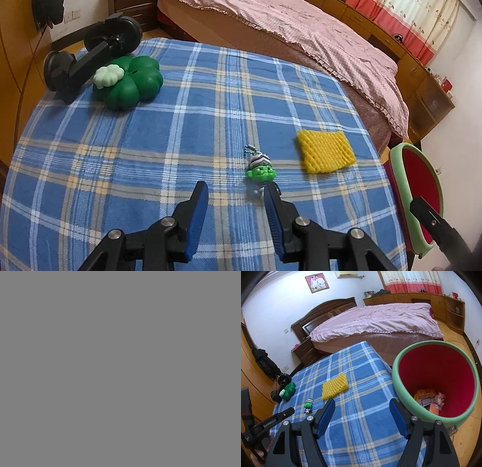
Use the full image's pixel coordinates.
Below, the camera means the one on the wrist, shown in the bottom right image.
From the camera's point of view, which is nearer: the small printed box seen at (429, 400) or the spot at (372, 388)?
the spot at (372, 388)
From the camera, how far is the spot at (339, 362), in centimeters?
34.0 centimeters
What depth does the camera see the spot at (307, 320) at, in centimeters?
154.3 centimeters
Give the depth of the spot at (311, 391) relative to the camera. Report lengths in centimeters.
27.9 centimeters
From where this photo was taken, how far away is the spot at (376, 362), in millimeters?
268 millimeters
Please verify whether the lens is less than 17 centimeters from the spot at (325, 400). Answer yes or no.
no
